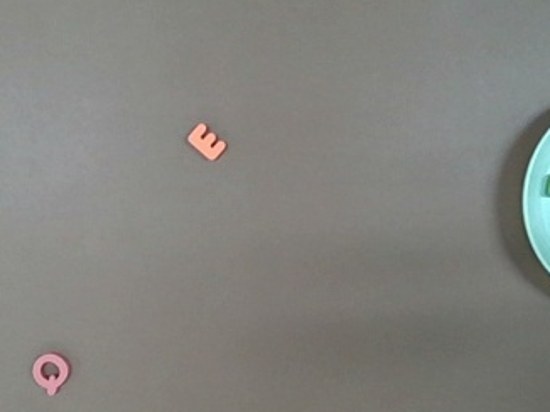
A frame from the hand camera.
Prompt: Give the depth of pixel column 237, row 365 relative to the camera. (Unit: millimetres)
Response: 610 millimetres

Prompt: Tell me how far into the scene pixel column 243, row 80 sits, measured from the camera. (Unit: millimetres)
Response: 603 millimetres

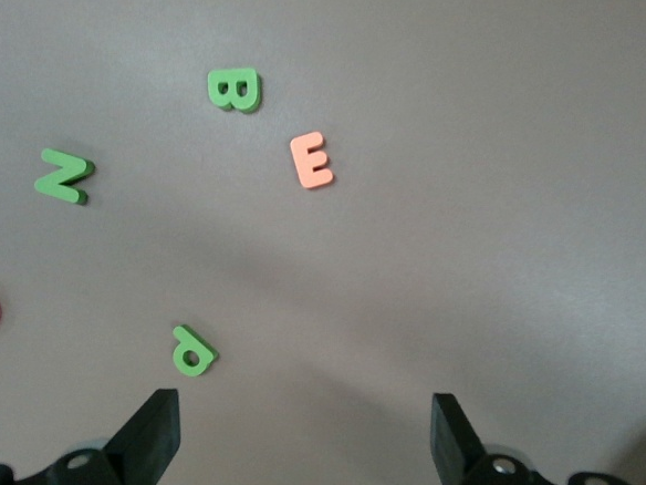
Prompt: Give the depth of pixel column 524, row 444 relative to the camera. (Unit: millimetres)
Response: 271 millimetres

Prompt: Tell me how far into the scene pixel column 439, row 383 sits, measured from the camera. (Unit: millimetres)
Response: 274 millimetres

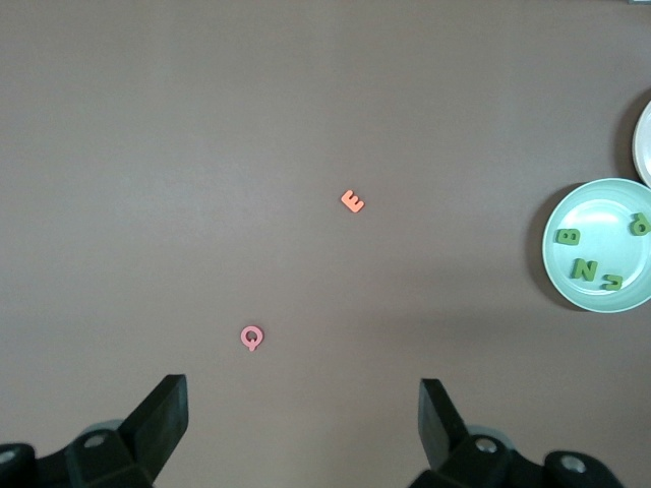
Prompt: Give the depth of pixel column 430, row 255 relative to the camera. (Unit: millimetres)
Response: 602 millimetres

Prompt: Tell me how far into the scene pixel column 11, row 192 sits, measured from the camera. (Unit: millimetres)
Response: 600 millimetres

